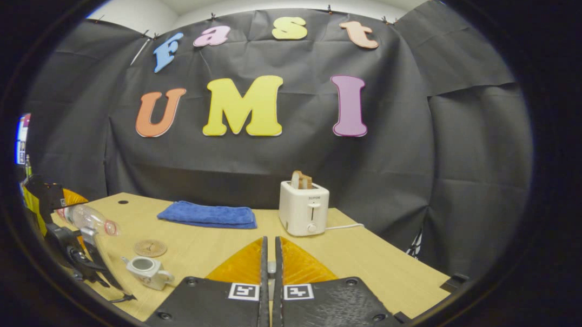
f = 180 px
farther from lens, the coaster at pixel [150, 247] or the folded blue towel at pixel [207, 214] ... folded blue towel
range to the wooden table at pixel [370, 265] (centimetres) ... 31.1
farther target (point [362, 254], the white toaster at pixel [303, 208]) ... white toaster at pixel [303, 208]
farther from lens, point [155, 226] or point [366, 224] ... point [366, 224]
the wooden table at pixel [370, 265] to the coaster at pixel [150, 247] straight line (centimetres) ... 53.5
